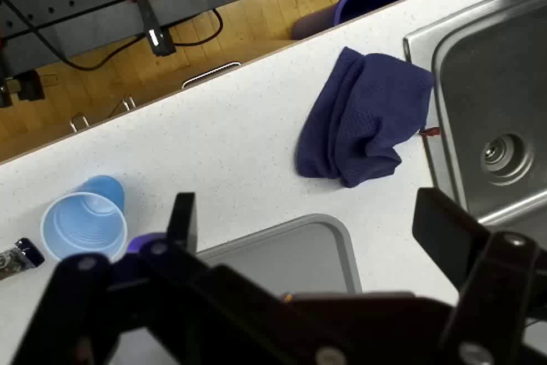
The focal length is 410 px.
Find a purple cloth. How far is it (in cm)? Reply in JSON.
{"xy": [370, 108], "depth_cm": 49.4}
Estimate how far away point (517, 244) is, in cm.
10.5
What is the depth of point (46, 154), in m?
0.536
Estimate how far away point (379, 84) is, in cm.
52.5
